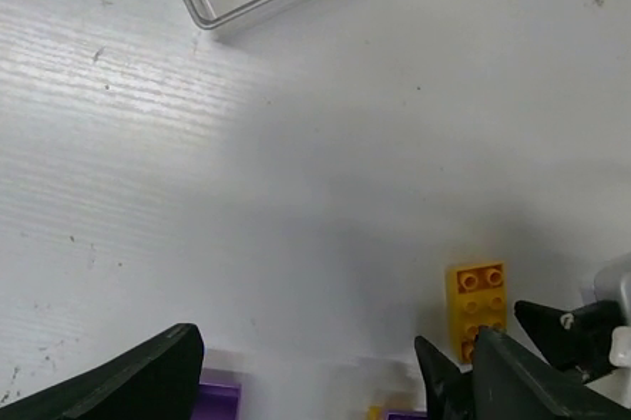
### How far must I translate sideways so my jaws align with the yellow brick at column 476, row 286 in millimeters? A rough figure will do.
right by 83 mm

### Along the gripper's pointing direction, how far is the fingertip plane from the yellow brick at column 476, row 286 in millimeters? A rough figure will do.
130 mm

